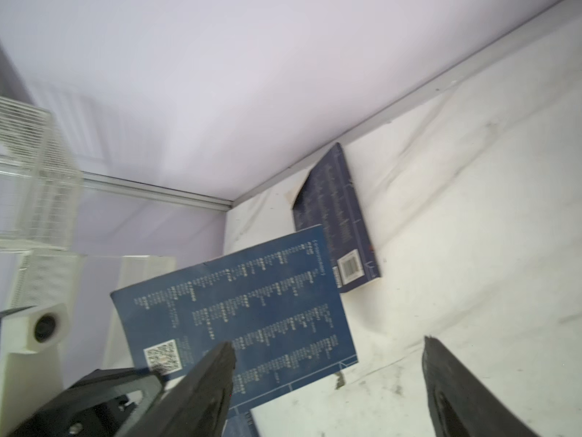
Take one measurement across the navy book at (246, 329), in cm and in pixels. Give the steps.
Physical span ≈ 18.0 cm
Edges: (135, 366), (340, 300)
Span in pixels = sqrt((340 - 135)^2 + (366 - 300)^2) = 215 px
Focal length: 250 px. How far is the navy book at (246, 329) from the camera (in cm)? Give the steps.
Distance = focal length * physical span / span in pixels = 250 * 18.0 / 215 = 20.9 cm
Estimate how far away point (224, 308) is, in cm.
21.7
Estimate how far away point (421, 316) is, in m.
0.223
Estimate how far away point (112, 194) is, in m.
0.632
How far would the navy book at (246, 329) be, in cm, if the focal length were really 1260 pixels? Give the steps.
Distance = focal length * physical span / span in pixels = 1260 * 18.0 / 215 = 105.5 cm
